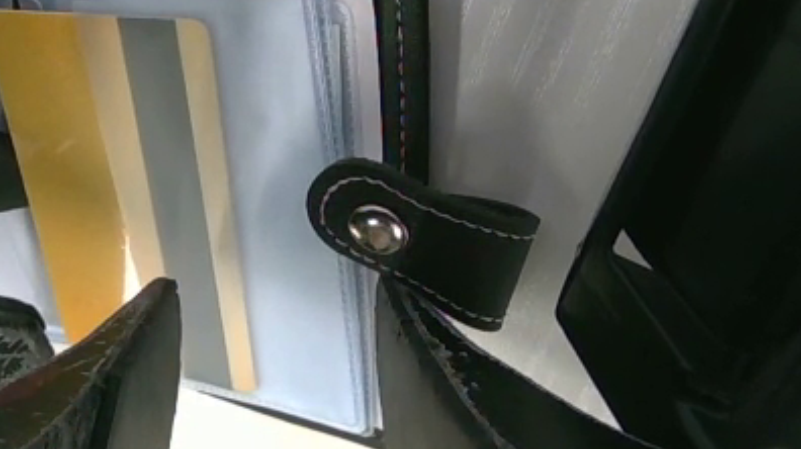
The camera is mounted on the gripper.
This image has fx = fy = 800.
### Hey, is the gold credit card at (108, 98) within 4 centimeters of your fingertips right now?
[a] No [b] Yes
[a] No

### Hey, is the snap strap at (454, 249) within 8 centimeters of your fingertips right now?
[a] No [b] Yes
[b] Yes

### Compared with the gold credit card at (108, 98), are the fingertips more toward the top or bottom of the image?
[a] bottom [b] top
[a] bottom

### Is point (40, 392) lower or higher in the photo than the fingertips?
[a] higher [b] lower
[b] lower

